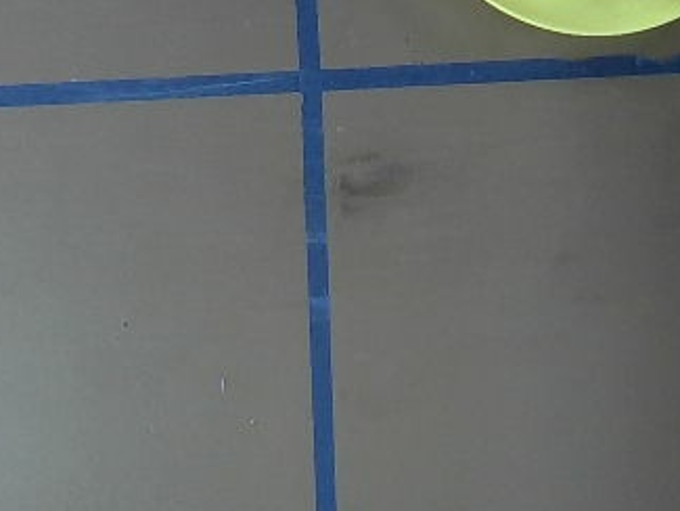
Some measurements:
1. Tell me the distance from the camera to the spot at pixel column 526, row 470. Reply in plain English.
Close to 48 cm.
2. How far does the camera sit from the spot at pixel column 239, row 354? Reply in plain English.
Somewhere near 46 cm.
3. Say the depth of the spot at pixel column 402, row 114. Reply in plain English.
It's about 46 cm away.
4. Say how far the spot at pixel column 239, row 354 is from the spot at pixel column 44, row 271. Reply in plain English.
Around 10 cm.
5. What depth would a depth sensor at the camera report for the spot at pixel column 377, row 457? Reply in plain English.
I'd estimate 47 cm.
